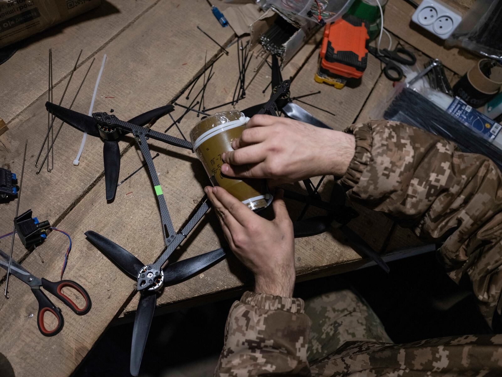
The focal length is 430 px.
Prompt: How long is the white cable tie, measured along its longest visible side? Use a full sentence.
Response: At full length, the white cable tie measures close to 19.5 cm.

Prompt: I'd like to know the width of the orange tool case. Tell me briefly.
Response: The orange tool case measures 8.9 cm across.

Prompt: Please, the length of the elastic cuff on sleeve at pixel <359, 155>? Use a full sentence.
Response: End to end, the elastic cuff on sleeve at pixel <359, 155> spans about 9.4 cm.

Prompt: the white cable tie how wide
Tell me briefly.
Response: The white cable tie measures 0.5 cm across.

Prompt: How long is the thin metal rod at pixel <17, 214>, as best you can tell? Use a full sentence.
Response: Based on the photo, the length of the thin metal rod at pixel <17, 214> is estimated at 25.0 cm.

